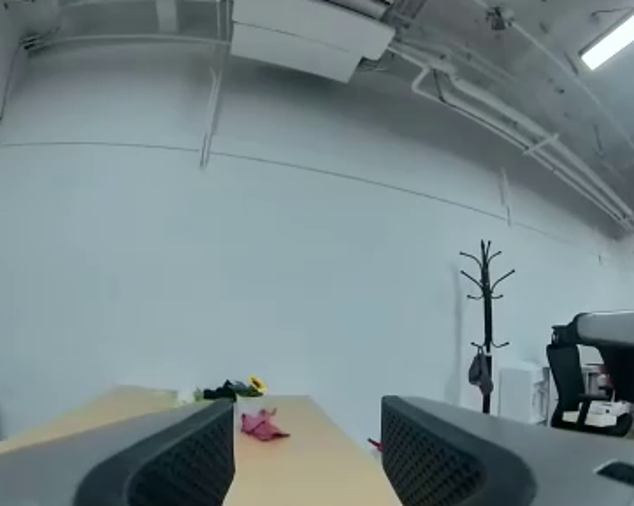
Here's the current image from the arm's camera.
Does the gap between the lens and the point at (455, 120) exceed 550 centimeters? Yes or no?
No
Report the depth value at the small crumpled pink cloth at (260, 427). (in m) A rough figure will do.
0.78 meters
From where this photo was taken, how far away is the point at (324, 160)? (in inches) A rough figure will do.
69 inches
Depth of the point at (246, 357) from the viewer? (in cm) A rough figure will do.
130 centimeters
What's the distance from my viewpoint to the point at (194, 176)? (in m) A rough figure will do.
1.47 meters
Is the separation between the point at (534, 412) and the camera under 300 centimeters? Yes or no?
Yes
